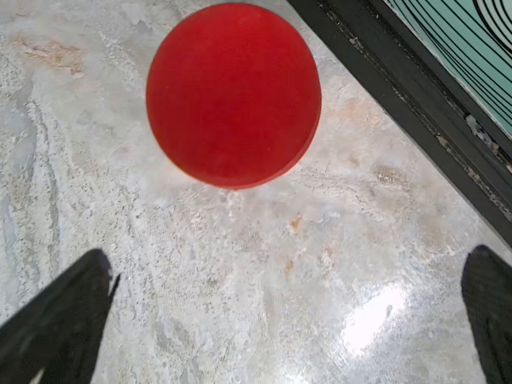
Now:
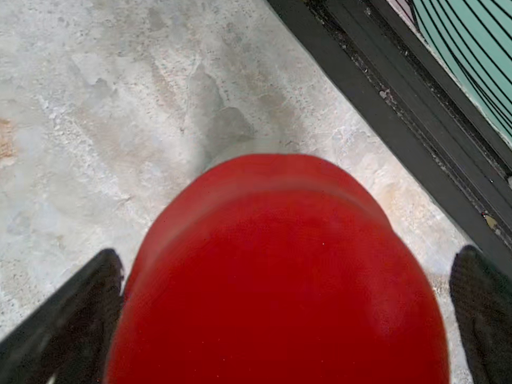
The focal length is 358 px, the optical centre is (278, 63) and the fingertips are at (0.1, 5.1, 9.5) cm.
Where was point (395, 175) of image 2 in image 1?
[355, 92]
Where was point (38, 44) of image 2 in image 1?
out of view
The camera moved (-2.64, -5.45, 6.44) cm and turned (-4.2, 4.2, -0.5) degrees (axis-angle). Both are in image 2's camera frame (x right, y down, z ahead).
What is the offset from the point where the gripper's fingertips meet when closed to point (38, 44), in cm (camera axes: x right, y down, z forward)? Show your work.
Match in image 1: out of view, so can't triangulate
Depth by eye ≈ 17.8 cm
Right of the camera ≈ -12.0 cm
Down from the camera ≈ -0.8 cm
From the fingertips = (right, down, depth) − fingertips = (-12.0, -0.8, 17.8) − (0.1, 5.1, 9.5) = (-12.1, -5.9, 8.3) cm
Between the fingers? no
